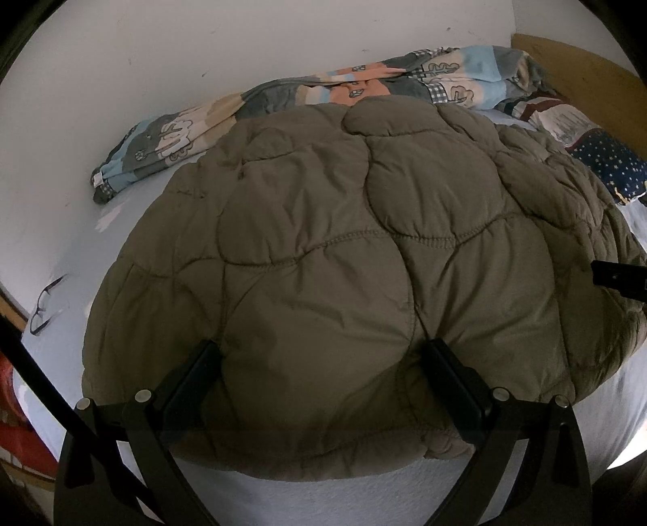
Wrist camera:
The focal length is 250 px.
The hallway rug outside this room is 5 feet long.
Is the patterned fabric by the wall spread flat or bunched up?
Bunched up
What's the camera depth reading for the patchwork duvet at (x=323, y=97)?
56.5 cm, roughly.
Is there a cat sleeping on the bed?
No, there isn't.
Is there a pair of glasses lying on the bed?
Yes, there is a pair of glasses on the left side.
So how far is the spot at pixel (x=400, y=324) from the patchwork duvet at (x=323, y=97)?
About 68.2 cm.
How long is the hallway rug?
5 feet
